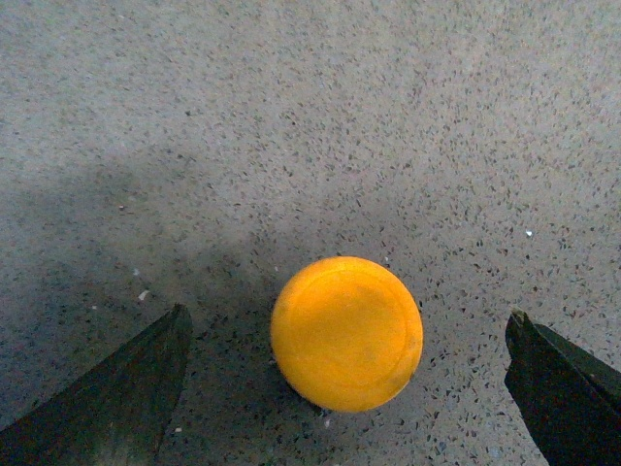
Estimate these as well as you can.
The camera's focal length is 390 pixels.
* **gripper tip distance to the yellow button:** 12 mm
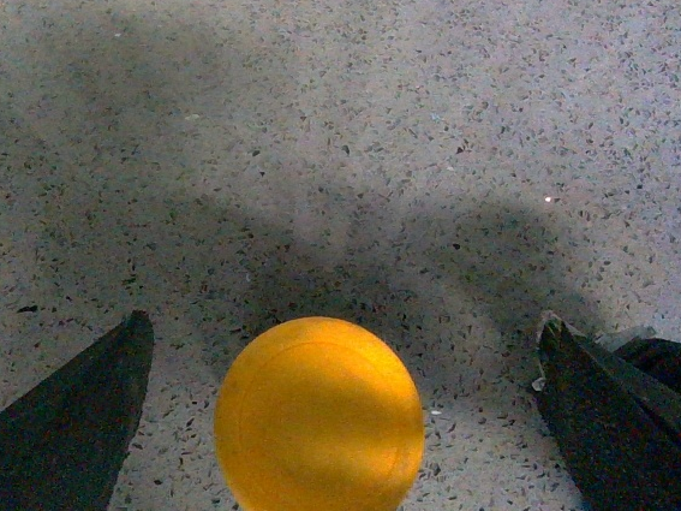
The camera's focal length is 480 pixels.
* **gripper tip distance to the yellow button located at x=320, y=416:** 24 mm
